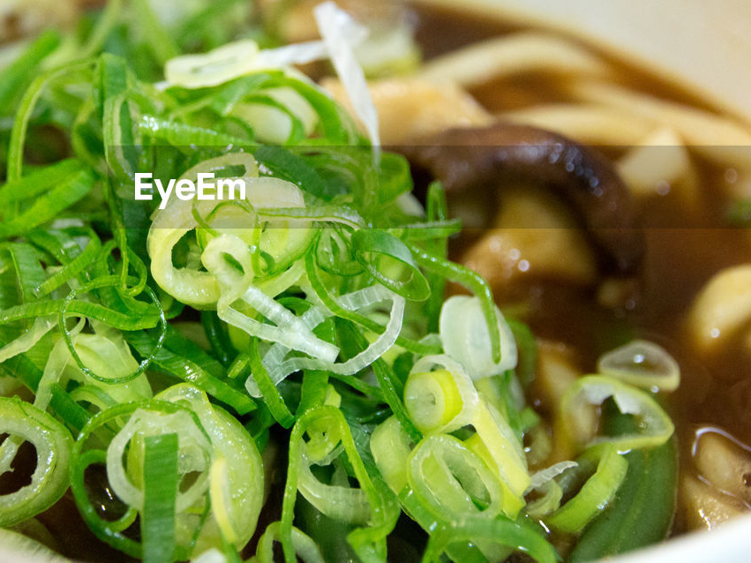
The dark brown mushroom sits 20.0 cm from the camera.
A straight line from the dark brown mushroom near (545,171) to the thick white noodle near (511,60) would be 5.2 cm long.
